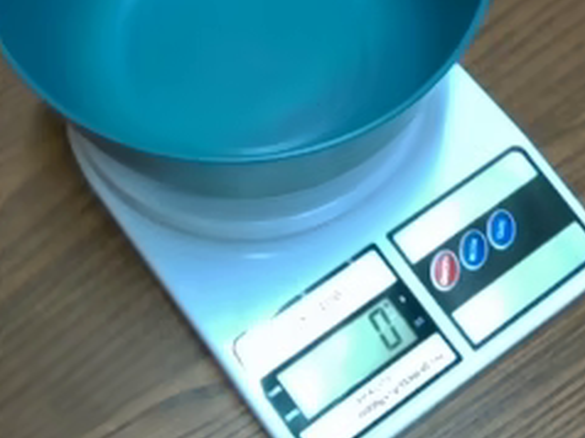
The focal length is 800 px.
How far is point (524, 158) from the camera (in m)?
0.319
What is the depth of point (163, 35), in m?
0.310
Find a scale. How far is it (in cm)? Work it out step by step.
Pixel: (357, 286)
Edge pixels: (187, 319), (487, 97)
Size in pixels = √((487 − 187)² + (319 − 97)²) = 373 px
Physical size ≈ 15.0 cm
Depth = focal length × physical size / size in pixels = 800 × 15.0 / 373 = 32.2 cm
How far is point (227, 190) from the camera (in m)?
0.265
